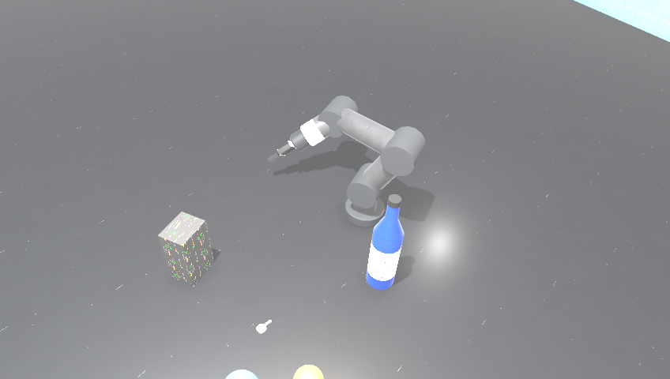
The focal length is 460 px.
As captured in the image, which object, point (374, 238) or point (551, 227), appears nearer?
point (374, 238)

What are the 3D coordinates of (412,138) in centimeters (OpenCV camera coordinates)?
(19.9, -13.2, 118.6)

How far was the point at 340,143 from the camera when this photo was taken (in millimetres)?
1687

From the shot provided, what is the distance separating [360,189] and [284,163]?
390mm

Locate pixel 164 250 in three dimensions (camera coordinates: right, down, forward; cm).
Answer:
(-42.4, 15.2, 114.1)

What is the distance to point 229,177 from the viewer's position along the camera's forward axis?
152.1cm

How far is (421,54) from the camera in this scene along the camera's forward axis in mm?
2247

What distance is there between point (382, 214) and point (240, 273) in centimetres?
44.9

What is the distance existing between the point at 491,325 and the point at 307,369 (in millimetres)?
488

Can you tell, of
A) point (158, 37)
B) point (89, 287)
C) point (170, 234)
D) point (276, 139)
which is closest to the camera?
point (170, 234)

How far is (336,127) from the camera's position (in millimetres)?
1386

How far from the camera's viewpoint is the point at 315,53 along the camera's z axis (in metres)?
2.200

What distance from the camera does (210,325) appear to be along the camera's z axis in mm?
1121

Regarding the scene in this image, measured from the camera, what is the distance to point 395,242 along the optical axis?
43.19 inches

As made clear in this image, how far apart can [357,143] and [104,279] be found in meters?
0.935

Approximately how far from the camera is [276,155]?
145.2cm
